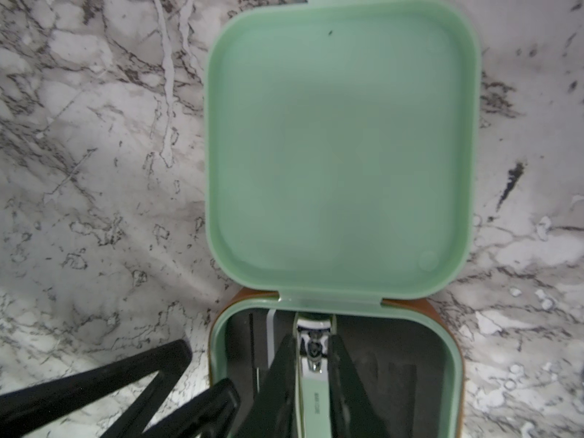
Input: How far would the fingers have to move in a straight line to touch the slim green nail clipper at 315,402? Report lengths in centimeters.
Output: About 3.2 cm.
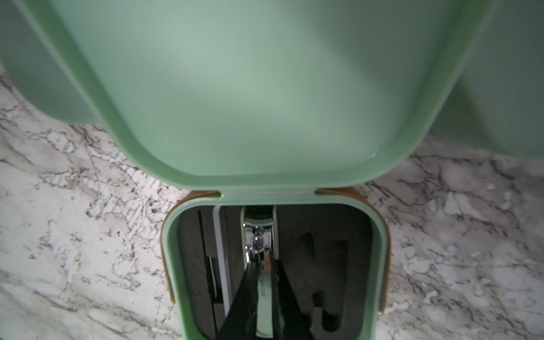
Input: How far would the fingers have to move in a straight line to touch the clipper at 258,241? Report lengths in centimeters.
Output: About 1.7 cm.
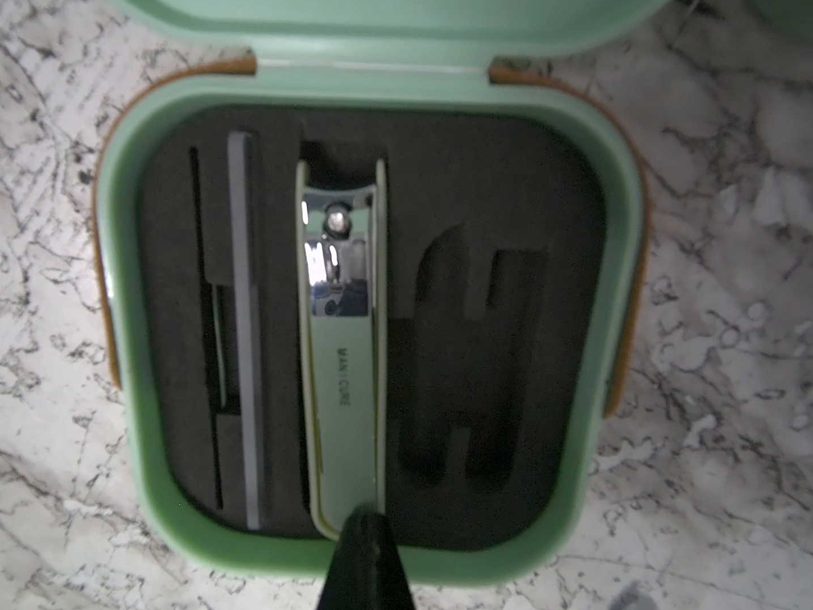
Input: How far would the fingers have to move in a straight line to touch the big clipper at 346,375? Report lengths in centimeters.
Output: About 4.1 cm.
